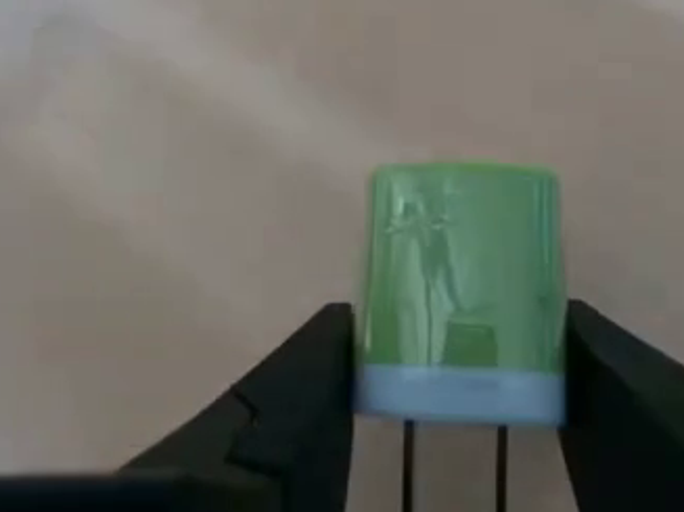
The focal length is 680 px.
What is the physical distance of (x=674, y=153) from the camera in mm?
115

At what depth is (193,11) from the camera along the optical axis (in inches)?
5.75

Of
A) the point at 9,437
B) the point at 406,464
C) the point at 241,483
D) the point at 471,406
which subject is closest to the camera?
the point at 241,483

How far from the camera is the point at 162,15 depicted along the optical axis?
0.485 ft

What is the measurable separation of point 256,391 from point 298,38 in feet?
0.282

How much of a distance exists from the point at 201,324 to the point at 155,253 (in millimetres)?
18

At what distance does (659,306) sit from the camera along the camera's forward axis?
4.37 inches

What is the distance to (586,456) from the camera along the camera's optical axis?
0.087 metres

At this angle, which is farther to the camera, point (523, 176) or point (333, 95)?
point (333, 95)

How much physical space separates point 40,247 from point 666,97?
0.415 ft

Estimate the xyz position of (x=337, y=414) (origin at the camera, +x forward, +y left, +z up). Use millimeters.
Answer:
(84, 0, -19)

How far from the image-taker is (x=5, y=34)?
15.8 centimetres

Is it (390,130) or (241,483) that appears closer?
(241,483)

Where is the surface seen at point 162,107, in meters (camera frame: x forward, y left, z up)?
(0.144, 0.037, 0.031)

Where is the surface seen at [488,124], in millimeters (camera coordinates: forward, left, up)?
(125, -28, 25)

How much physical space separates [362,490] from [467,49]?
0.083 meters

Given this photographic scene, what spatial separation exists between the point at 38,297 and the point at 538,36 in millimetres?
112

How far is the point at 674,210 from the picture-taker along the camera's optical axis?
0.371ft

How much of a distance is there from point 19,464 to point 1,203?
0.177ft

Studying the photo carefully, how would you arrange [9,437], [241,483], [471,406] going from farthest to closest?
1. [9,437]
2. [471,406]
3. [241,483]

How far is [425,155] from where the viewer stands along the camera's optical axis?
127 mm

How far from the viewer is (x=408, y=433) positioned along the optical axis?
11.4 cm

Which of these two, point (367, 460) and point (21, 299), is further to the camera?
point (21, 299)
